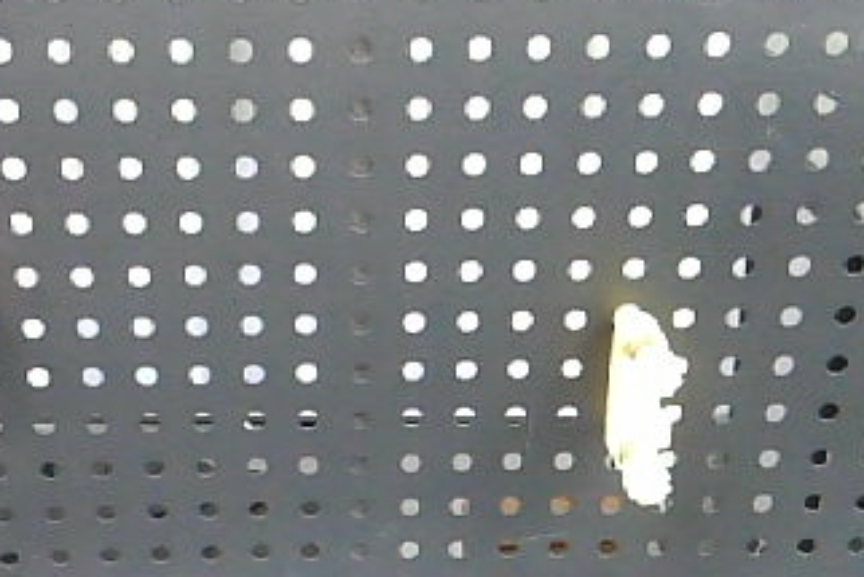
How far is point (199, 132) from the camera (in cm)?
35.9
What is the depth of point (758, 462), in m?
0.409
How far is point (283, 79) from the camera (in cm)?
35.3
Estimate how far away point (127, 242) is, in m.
0.371
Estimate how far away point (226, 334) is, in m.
0.387
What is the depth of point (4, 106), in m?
0.353
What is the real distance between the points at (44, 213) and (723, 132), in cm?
18.9
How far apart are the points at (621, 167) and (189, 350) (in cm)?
13.4
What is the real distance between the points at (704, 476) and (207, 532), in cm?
15.6
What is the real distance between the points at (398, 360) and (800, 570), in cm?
15.1
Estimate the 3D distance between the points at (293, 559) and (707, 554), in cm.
13.2
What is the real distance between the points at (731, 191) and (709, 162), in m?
0.011
